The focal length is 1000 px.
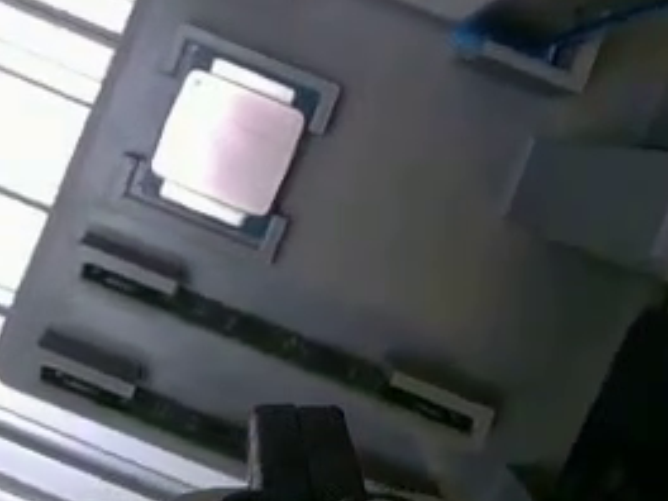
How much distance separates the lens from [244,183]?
32.4cm

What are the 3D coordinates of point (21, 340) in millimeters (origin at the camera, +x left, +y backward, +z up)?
(107, -338, -31)

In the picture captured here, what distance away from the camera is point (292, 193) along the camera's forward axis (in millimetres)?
339

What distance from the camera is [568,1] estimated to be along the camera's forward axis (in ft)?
0.846

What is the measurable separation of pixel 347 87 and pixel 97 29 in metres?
0.089

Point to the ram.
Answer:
[264, 332]

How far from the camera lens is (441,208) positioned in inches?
13.62

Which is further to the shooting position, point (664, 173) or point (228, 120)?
point (228, 120)

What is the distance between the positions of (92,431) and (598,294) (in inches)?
7.11

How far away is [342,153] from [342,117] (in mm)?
12

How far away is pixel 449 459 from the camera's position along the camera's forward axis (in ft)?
1.166

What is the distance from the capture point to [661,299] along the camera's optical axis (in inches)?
13.22

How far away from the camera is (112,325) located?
339mm

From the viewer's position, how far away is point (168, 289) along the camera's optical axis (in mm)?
317

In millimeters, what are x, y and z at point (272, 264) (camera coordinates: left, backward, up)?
(22, -342, -4)

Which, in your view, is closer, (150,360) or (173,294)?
(173,294)

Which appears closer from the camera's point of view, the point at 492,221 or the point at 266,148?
the point at 266,148

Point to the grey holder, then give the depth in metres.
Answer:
(426, 272), 0.348 metres

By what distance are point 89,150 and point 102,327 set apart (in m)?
0.061

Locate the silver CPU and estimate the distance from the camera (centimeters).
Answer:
(228,145), 32.2 centimeters
